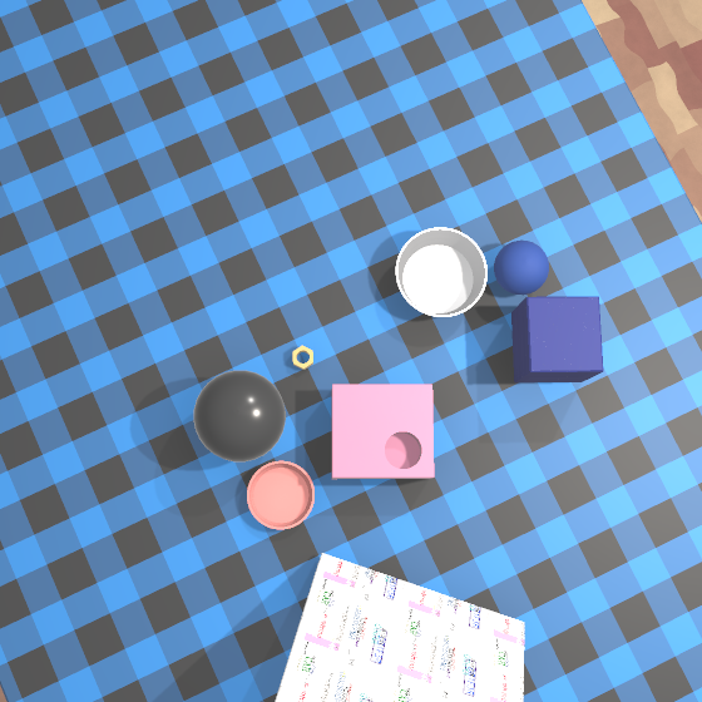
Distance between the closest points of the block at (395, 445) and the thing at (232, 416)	0.04 m
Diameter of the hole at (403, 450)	0.03 m
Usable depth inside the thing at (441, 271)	0.02 m
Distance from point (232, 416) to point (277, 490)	0.09 m
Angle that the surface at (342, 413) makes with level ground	0°
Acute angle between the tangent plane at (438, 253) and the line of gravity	90°
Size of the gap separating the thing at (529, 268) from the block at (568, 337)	0.01 m
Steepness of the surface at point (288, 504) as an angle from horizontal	0°
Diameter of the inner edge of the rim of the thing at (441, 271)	0.07 m
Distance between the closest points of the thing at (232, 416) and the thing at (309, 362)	0.03 m
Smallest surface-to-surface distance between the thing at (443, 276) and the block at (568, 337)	0.03 m
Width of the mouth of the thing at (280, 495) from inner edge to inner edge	0.05 m
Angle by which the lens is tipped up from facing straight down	9°
